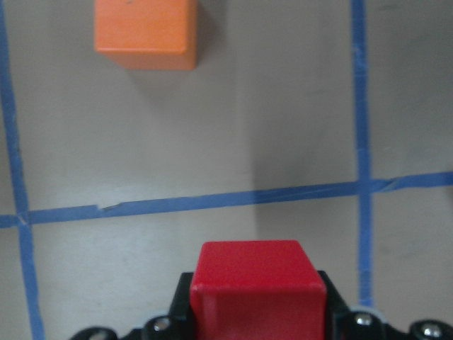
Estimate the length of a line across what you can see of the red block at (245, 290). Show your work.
Real size: about 5.2 cm
Endpoints: (190, 290), (325, 290)
Size in the image = 325 - 190 = 135 px
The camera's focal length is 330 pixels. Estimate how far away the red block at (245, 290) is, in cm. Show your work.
Depth = focal length * real size / size in the image = 330 * 5.2 / 135 = 12.7 cm
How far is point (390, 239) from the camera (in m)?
0.237
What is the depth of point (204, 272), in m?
0.136
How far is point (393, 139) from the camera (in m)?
0.229
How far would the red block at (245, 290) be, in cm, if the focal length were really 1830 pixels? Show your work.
Depth = focal length * real size / size in the image = 1830 * 5.2 / 135 = 70.5 cm
